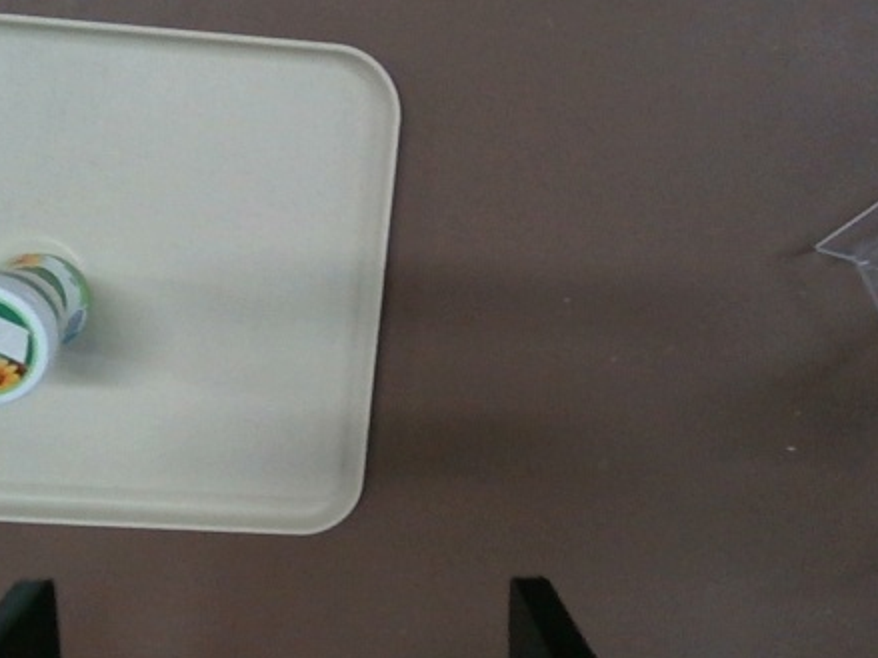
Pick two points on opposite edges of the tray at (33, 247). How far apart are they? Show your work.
Actual span ≈ 27.3 cm
Endpoints: (20, 521), (44, 21)
Span in pixels = √((44 - 20)² + (521 - 21)²) = 501 px
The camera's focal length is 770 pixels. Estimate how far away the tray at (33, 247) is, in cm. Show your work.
Depth = focal length × actual span / span in pixels = 770 × 27.3 / 501 = 42.0 cm
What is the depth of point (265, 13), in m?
0.382
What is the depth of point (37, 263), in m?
0.393
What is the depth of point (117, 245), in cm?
40.6
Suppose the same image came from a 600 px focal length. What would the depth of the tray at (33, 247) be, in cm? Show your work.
Depth = focal length × actual span / span in pixels = 600 × 27.3 / 501 = 32.7 cm
